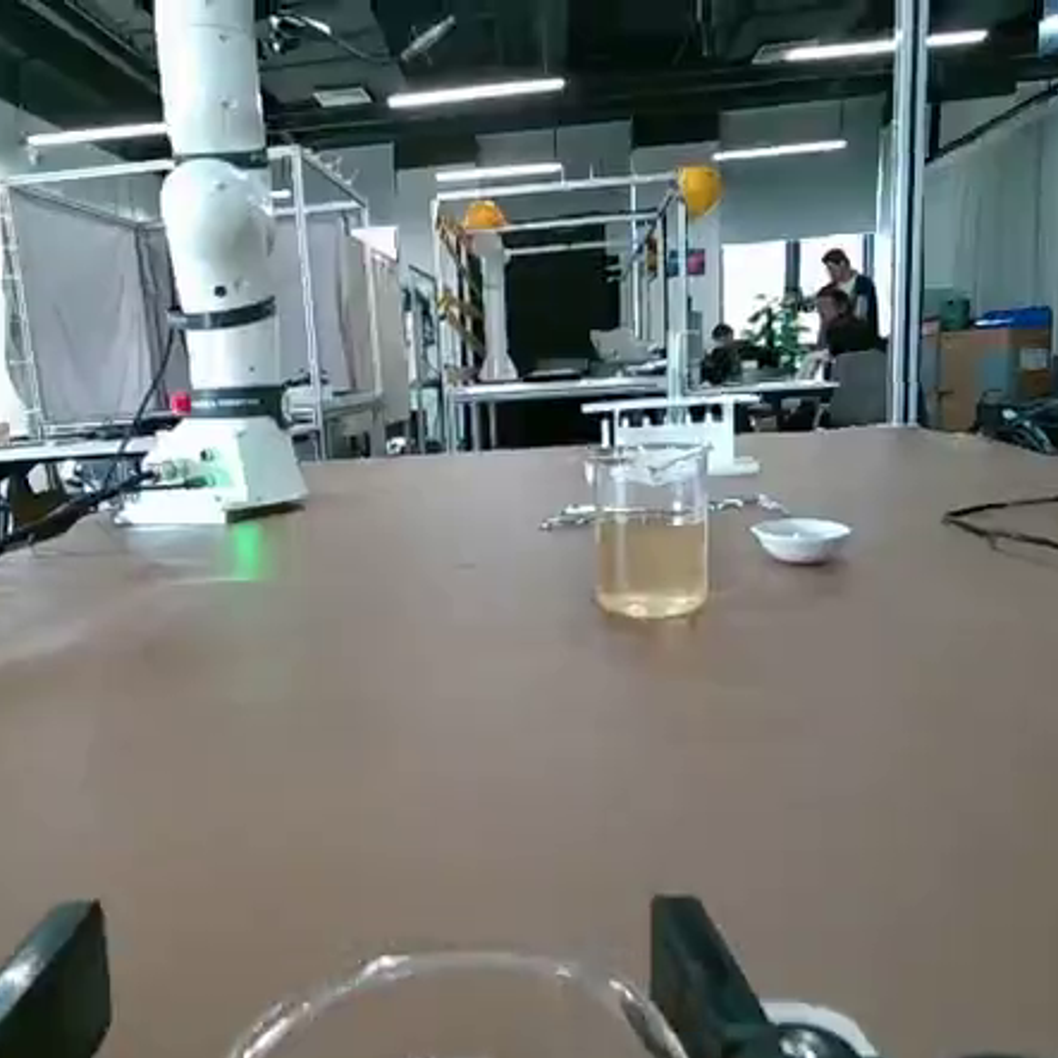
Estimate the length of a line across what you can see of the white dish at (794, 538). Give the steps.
True size ≈ 5.9 cm
Edge pixels: (760, 542), (846, 542)
Size in pixels = 846 − 760 = 86 px
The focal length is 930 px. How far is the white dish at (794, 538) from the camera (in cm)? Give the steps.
Depth = focal length × true size / size in pixels = 930 × 5.9 / 86 = 63.8 cm
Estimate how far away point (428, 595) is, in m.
0.667
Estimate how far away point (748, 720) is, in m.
0.406
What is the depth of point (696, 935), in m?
0.123
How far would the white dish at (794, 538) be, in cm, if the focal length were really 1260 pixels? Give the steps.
Depth = focal length × true size / size in pixels = 1260 × 5.9 / 86 = 86.4 cm
